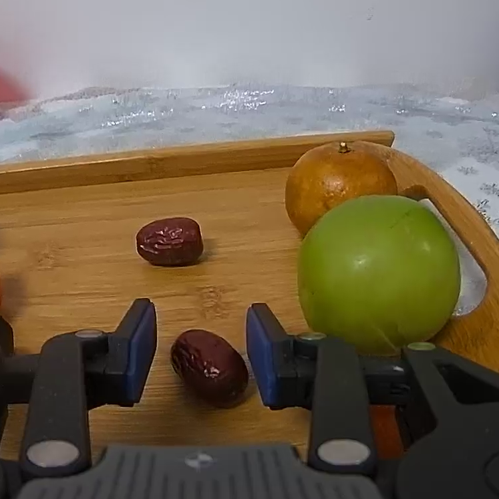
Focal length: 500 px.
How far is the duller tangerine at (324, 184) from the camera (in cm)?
23.6
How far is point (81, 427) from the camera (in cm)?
6.3
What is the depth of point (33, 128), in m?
0.448
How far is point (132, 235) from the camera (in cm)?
26.0
